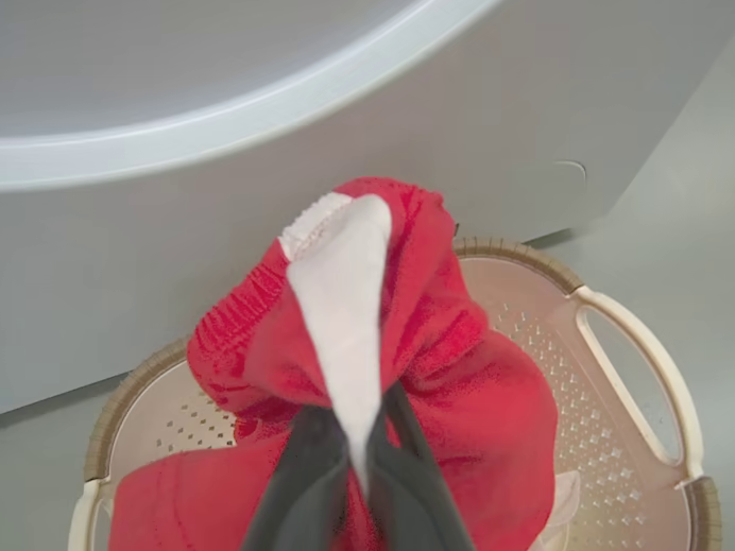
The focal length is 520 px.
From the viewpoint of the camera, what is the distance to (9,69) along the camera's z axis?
18.6 cm

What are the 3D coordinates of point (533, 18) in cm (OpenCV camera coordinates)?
(7.1, -11.0, 22.6)

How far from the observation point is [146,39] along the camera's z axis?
0.638ft

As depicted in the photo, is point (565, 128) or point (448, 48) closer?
point (448, 48)

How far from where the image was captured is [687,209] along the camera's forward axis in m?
0.48

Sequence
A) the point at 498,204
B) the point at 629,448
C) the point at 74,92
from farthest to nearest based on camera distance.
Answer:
the point at 498,204
the point at 629,448
the point at 74,92

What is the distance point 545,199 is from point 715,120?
0.989 ft

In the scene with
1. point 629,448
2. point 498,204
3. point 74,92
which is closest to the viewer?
point 74,92

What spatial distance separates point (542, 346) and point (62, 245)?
10.46 inches

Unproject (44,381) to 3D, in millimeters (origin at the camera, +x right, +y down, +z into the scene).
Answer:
(-224, 74, 353)

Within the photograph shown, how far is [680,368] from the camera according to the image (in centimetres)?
41.1

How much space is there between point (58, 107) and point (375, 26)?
0.433 feet

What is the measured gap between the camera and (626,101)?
306mm

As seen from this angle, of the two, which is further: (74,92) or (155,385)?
(155,385)

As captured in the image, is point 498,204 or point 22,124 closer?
point 22,124

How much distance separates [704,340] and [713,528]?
24.5 centimetres

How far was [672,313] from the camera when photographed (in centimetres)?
43.5

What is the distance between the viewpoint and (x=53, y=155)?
21.4 centimetres

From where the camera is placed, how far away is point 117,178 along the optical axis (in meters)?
0.22

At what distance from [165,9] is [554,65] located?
179 millimetres

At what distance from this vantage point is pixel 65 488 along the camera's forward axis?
37.7cm

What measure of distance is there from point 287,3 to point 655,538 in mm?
294

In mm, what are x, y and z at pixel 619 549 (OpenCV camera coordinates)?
(136, 148, 273)
